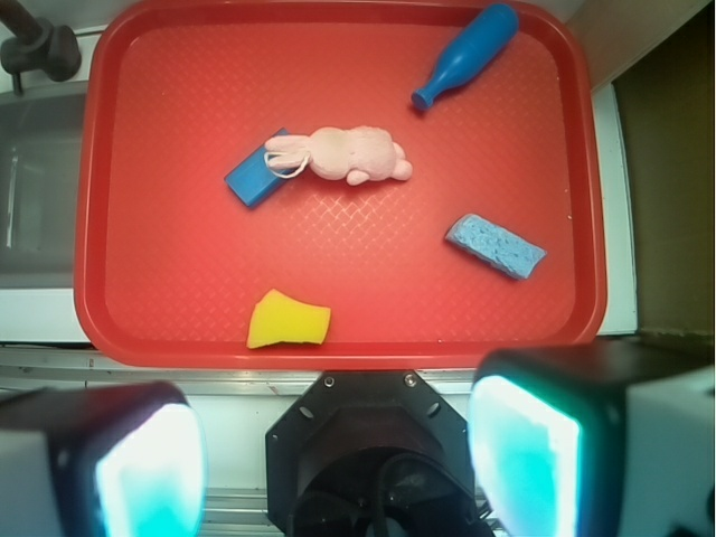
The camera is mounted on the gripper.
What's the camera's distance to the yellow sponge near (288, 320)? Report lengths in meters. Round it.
0.26 meters
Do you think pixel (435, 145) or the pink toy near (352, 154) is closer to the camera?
the pink toy near (352, 154)
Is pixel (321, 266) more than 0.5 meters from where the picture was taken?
no
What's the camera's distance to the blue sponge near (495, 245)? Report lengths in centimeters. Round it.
27 centimeters
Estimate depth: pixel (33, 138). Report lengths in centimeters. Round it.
29 centimeters
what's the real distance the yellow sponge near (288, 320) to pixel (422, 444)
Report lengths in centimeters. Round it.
12 centimeters
